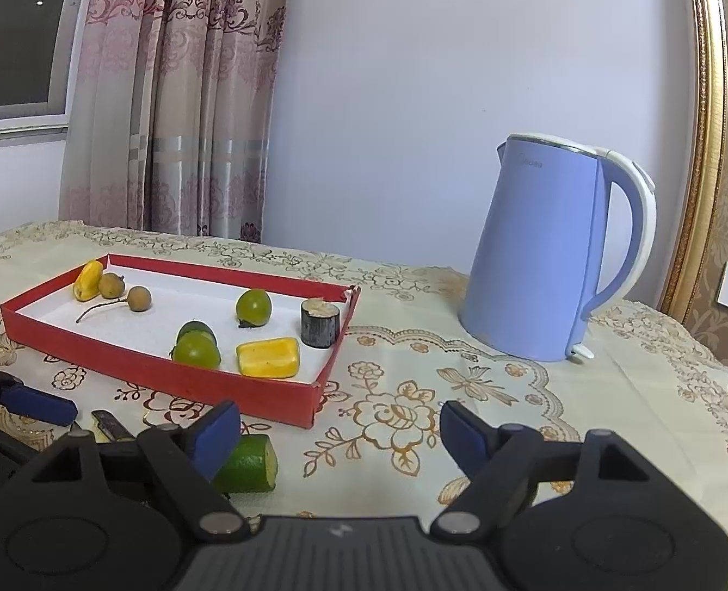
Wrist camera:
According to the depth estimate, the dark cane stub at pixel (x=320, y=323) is 351 mm from the camera.
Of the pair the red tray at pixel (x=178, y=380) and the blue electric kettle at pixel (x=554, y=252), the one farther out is the blue electric kettle.
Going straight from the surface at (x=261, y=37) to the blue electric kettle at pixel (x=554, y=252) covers 1191 mm.
